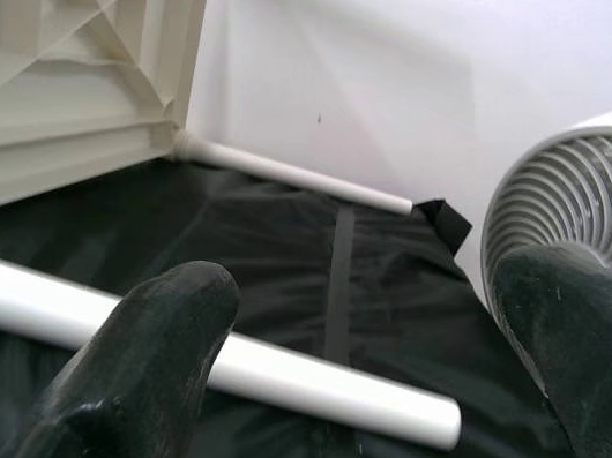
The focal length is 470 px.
### how far away is point (57, 23) from the camera in this shot
Roughly is fine.
0.40 metres

### camera to point (358, 241) distance pls
Roughly is fine.
0.52 metres

### What's the depth of point (522, 452) in this frame? Roughly is fine.
0.24 metres

### please estimate depth for point (500, 248)
Roughly is fine.
0.43 metres

### Where along the depth axis is point (321, 165), counting from the camera? Roughly is fine.
0.76 metres

### am i right that point (192, 297) is further from camera than point (380, 52)
True or false?
false

### what's the real distance point (522, 452) to point (57, 23)
Roughly is fine.
0.46 metres

